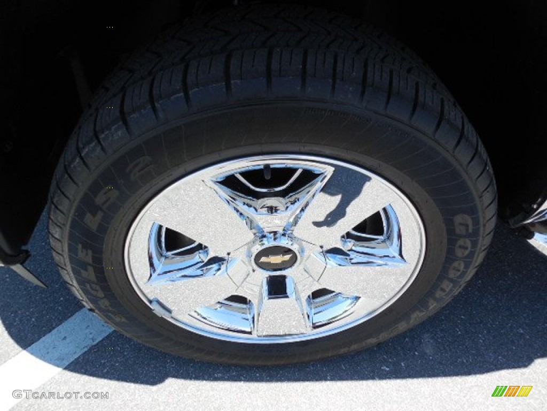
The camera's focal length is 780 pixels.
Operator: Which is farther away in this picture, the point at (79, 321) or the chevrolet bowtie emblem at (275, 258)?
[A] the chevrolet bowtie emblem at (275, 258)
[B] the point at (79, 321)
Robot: B
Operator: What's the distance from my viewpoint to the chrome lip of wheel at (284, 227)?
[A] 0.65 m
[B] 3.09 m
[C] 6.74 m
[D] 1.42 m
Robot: D
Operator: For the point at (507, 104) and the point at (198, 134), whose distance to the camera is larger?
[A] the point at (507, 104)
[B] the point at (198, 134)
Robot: A
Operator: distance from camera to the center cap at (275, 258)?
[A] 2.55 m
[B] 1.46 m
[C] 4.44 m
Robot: B
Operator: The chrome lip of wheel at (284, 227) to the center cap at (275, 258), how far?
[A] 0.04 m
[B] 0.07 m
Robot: B
